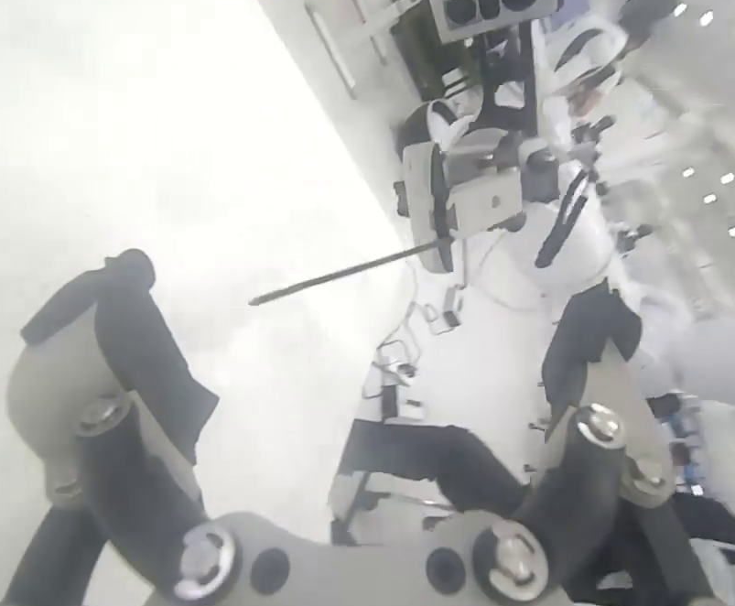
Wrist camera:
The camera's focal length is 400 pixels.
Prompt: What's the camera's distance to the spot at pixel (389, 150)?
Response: I'd estimate 2.470 metres.

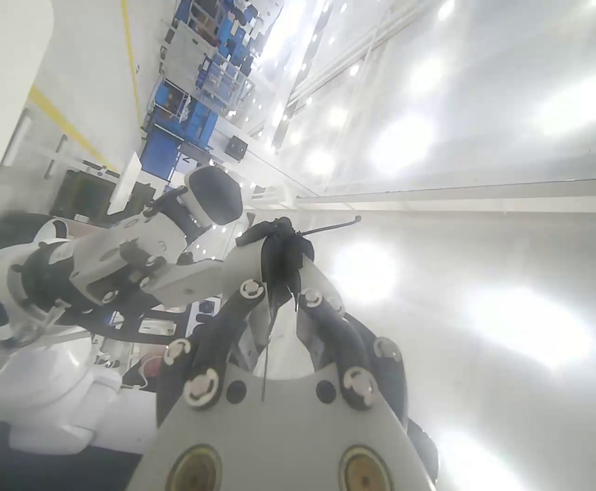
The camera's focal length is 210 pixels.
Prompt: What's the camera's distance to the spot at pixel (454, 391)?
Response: I'd estimate 1.910 metres.

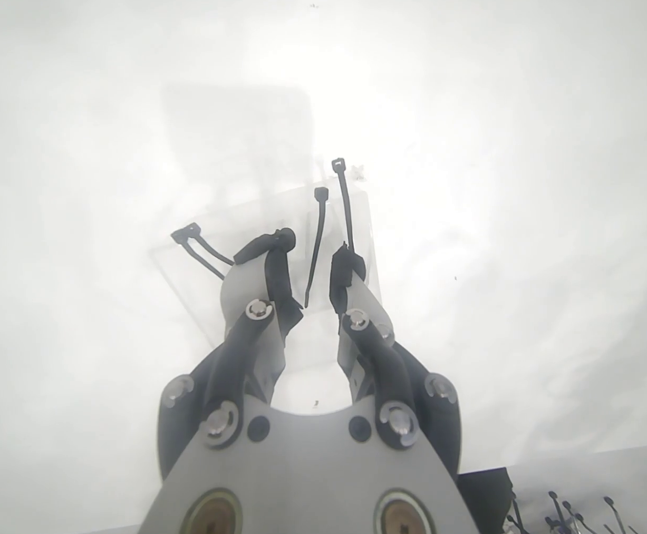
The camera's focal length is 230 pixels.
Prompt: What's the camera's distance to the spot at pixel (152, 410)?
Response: I'd estimate 0.206 metres.

